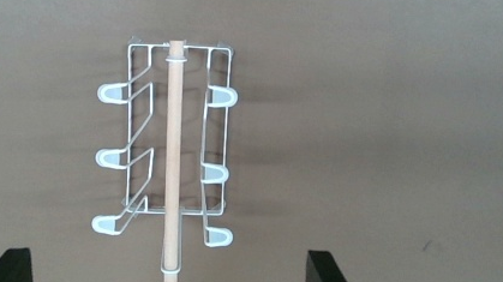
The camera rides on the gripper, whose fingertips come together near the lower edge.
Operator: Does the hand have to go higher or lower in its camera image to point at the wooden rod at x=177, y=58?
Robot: up
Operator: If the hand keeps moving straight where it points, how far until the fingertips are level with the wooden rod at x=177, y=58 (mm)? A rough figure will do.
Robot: about 282 mm
